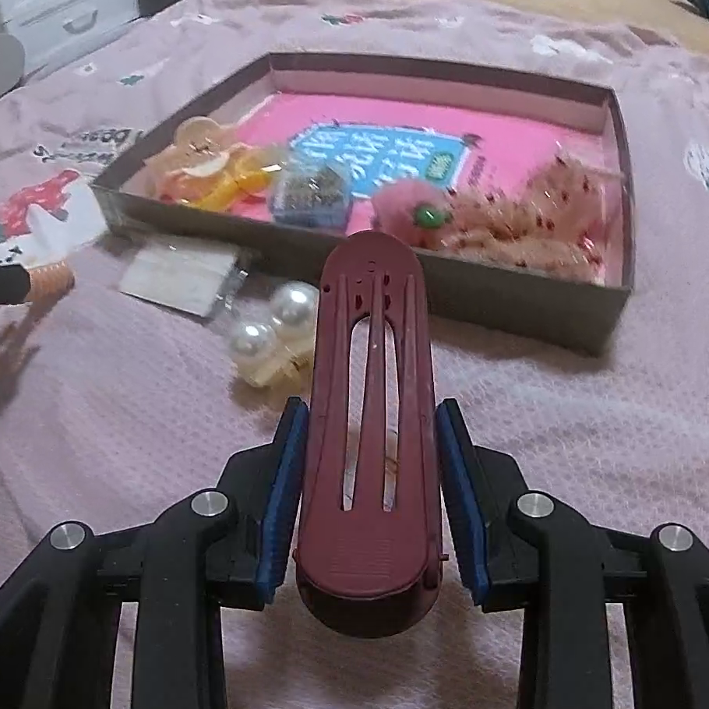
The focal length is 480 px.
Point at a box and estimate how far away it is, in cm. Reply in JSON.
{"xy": [622, 189], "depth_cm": 22.9}
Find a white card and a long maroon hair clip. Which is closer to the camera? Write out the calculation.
White card: at (178, 271), depth ≈ 22.9 cm
Long maroon hair clip: at (376, 329), depth ≈ 12.7 cm
Compare the depths: 12.7 < 22.9
Answer: long maroon hair clip
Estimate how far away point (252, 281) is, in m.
0.238
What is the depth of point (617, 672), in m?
0.099
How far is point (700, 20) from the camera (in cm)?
80.4
